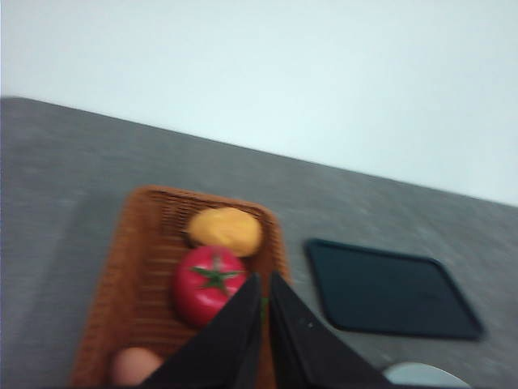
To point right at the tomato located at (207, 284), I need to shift 58 mm to the left and 140 mm down.
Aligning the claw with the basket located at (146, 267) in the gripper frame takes 143 mm to the left and 164 mm down.
